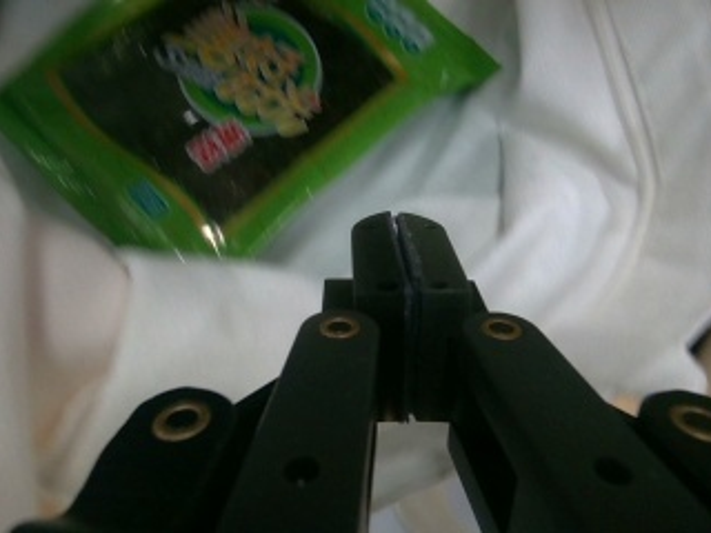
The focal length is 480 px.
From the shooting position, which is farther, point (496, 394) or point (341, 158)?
point (341, 158)

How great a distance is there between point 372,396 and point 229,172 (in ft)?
0.386

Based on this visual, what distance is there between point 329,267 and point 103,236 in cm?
7.7

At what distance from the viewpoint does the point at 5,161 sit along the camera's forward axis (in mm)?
162

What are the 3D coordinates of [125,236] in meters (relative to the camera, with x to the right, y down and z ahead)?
(-0.074, -0.010, 0.155)

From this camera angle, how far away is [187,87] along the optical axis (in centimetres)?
16.6

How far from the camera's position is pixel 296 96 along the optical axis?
171 millimetres

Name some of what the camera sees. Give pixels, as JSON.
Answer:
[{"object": "white fabric bag", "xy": [578, 167]}]

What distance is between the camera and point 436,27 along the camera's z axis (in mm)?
180

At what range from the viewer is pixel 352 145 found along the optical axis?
0.168 m

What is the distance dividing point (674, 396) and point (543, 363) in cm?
1.7

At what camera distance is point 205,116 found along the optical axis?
0.540 feet

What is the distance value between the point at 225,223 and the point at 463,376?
10.5cm

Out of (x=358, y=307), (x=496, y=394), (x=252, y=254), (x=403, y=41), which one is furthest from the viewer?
(x=403, y=41)

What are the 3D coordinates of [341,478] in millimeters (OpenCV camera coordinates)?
(-1, 22, 50)

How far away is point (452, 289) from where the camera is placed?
82 millimetres

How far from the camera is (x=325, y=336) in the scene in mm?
74
